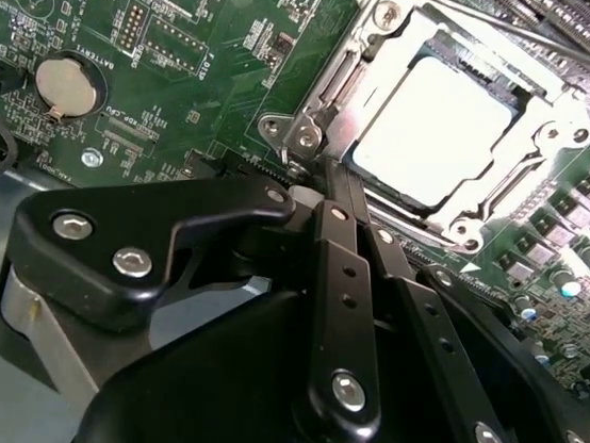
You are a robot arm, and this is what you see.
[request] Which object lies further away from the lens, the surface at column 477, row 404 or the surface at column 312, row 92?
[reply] The surface at column 312, row 92
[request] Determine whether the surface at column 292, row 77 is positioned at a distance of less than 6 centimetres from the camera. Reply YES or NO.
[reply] NO
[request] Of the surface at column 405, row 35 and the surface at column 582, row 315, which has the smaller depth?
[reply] The surface at column 405, row 35
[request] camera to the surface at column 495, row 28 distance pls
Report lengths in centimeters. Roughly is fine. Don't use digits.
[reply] Thirteen centimetres
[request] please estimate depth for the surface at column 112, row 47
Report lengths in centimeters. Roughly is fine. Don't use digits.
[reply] Fourteen centimetres
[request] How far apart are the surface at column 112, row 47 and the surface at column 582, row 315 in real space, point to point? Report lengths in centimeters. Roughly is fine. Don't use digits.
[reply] Twenty-two centimetres
